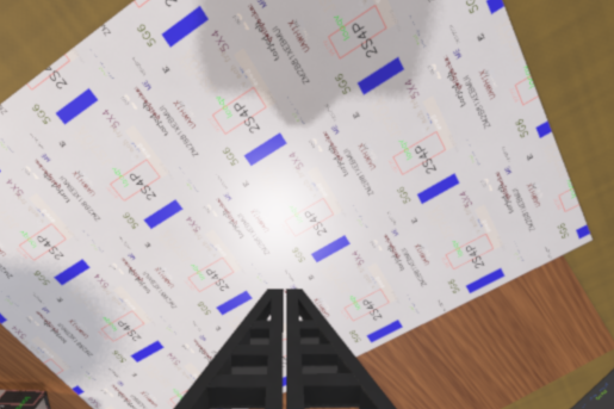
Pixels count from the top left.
To line the gripper up with the sheet of paper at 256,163, it should move 0.013 m left and 0.015 m up.
The straight-line distance between the gripper tips and the surface at 314,54 is 0.112 m.
Getting the TCP in line with the surface at 131,103 takes 0.069 m left and 0.043 m up.
